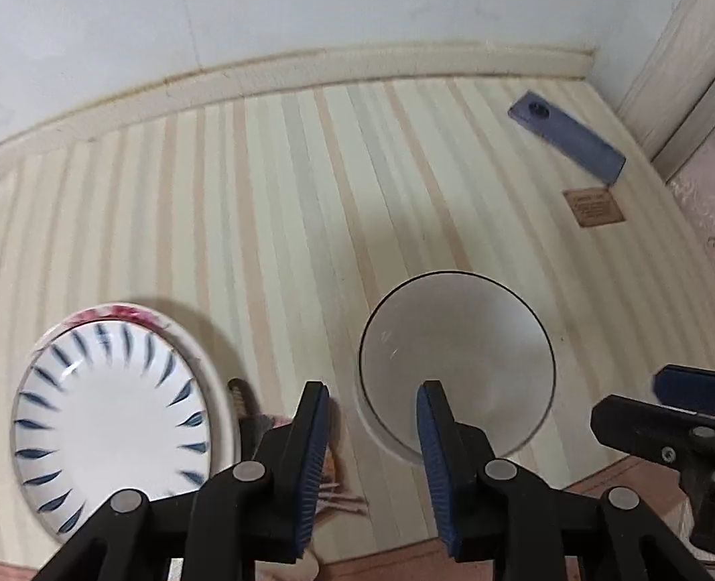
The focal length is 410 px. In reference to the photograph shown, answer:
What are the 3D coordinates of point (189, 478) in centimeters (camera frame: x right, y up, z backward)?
(-11.4, -12.7, -24.1)

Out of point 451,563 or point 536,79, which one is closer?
point 451,563

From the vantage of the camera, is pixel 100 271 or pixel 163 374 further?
pixel 100 271

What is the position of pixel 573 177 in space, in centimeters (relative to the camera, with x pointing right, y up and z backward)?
(24.5, 12.8, -40.9)

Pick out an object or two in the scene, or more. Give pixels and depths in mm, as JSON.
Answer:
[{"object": "small brown plaque", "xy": [595, 207], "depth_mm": 393}, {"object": "blue phone", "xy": [565, 145], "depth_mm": 423}]

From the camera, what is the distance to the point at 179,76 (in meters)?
0.387

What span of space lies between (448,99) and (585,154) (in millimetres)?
180

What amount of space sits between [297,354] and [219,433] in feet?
0.300

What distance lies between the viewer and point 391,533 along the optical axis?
26.0 centimetres

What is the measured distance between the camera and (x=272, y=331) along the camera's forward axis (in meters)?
0.320

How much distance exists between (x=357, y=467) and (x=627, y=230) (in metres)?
0.373

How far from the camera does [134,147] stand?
39.6cm

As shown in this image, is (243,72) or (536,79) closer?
(243,72)

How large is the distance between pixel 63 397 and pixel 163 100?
33.2cm

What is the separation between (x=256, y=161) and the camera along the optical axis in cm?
39.2

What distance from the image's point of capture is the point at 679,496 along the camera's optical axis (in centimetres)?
26.1

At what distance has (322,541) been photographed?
25.5cm

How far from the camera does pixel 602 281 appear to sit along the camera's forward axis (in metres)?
0.355
